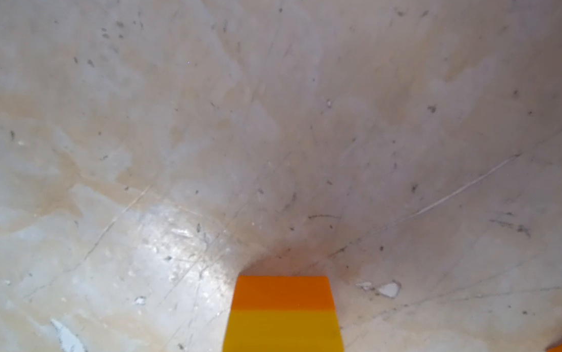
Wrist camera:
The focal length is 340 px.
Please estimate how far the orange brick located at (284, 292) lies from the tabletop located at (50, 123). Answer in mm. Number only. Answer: 85
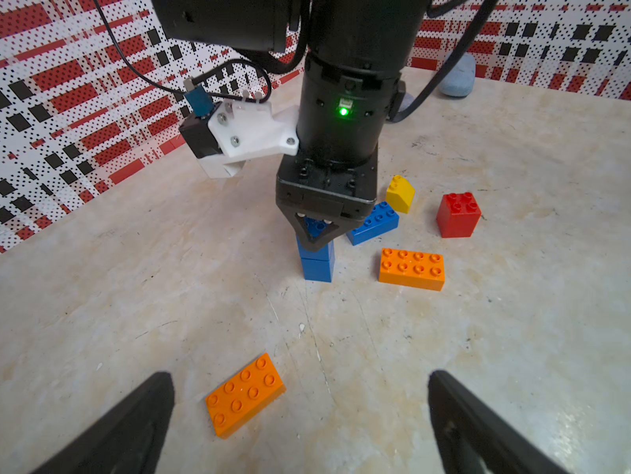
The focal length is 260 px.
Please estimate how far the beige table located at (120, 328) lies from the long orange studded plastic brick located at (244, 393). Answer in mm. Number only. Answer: 182
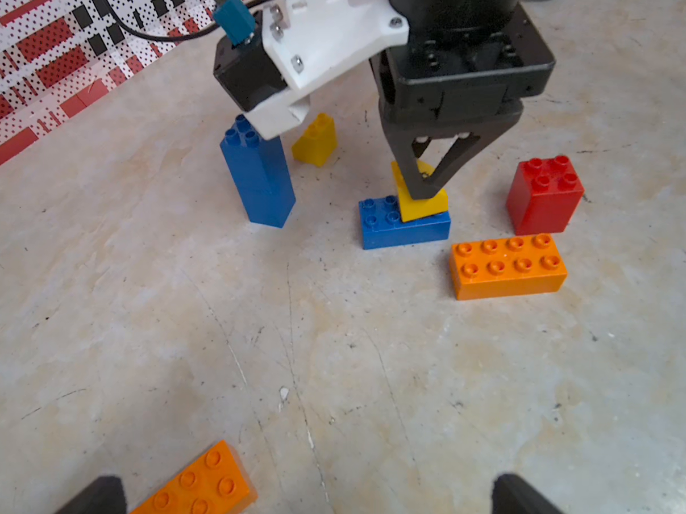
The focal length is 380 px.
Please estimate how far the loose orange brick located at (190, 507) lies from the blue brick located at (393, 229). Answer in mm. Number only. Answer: 206
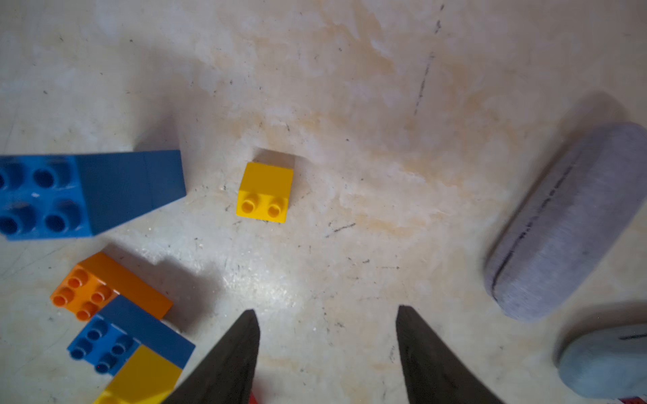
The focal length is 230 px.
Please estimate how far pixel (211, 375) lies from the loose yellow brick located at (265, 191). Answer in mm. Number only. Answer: 98
